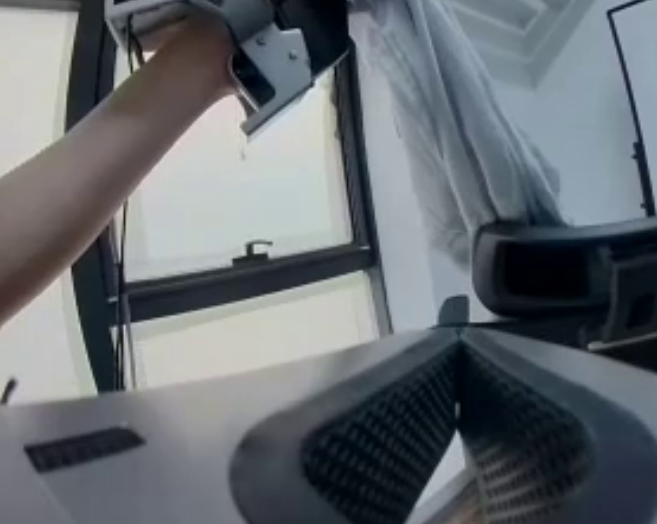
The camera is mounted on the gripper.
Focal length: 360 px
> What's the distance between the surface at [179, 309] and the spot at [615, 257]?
It's about 106.9 cm.
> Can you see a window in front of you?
Yes, there's a window.
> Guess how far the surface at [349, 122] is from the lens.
About 129.0 cm from the camera.
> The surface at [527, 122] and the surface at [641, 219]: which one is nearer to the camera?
I'd say the surface at [641, 219].
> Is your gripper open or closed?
My gripper looks closed, with its fingertips together.
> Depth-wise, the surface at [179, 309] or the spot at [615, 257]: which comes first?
The spot at [615, 257] is the nearer one.
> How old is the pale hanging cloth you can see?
I can't tell its age.
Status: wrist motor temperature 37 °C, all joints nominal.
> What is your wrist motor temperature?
37 °C
